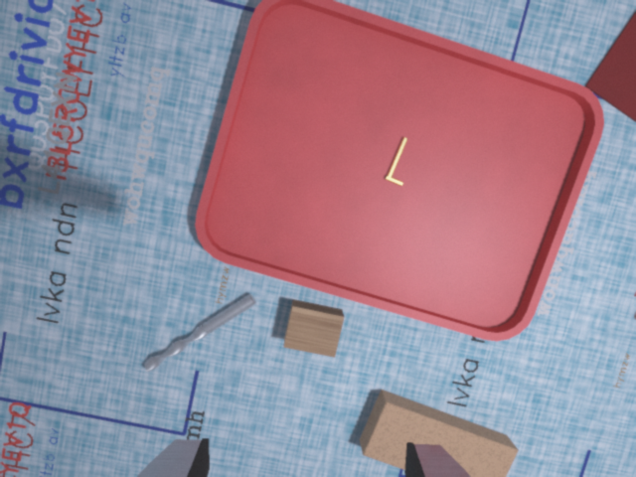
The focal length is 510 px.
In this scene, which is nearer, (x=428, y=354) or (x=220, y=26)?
(x=220, y=26)

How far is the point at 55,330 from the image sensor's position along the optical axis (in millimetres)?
423

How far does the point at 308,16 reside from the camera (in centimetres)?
39.2

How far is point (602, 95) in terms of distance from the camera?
0.408 m

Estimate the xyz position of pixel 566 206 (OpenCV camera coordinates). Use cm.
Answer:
(19.9, -2.6, 40.6)

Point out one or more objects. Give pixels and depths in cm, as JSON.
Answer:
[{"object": "block", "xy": [313, 328], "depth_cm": 40.7}, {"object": "tray", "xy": [454, 166], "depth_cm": 41.2}, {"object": "hex key", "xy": [395, 164], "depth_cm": 40.7}, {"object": "box", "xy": [433, 427], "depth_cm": 42.0}]

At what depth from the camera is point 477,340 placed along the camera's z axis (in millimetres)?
437

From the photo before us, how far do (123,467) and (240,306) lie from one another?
18.1 centimetres

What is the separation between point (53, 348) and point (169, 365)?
97 mm

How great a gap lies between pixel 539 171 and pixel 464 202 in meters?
0.065

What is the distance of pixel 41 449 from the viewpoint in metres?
0.438

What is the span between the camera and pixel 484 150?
1.349 feet

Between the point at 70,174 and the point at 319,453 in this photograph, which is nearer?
the point at 70,174

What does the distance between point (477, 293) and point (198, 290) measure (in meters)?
0.234

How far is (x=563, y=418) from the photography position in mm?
450

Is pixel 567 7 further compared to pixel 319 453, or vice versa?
pixel 319 453

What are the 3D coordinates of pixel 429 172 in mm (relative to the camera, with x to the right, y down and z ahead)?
(91, -54, 412)

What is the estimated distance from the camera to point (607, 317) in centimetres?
43.8
